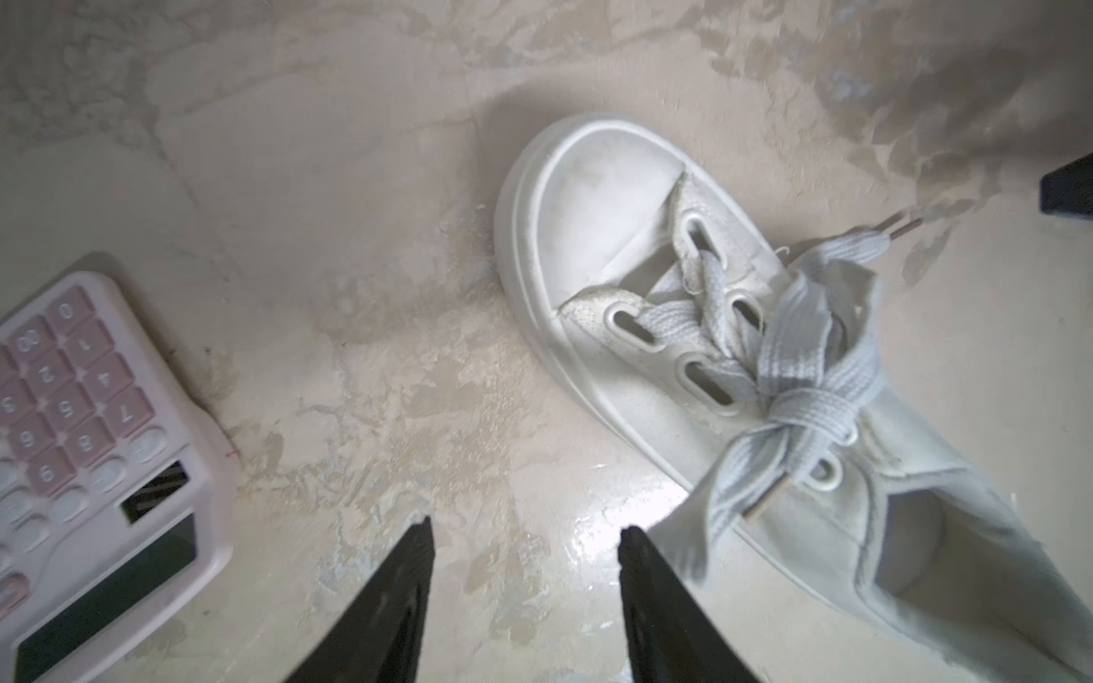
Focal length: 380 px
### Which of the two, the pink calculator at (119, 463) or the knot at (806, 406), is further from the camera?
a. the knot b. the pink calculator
b. the pink calculator

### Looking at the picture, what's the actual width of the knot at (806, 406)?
1.3 centimetres

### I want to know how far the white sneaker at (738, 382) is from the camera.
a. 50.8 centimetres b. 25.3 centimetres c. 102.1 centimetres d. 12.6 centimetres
d. 12.6 centimetres

